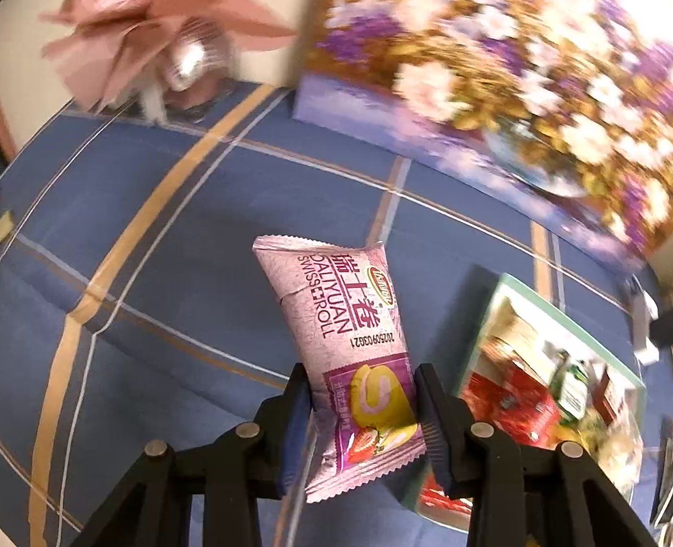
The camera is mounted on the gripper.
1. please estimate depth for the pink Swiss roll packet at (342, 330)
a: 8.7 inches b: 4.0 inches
b
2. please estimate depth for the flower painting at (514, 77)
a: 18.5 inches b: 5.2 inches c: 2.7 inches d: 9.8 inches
d
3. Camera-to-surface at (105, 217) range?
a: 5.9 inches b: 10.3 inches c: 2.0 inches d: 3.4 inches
b
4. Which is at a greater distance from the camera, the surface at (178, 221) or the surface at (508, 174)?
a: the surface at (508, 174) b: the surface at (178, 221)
a
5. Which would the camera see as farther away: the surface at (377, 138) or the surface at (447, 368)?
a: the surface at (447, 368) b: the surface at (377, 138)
b
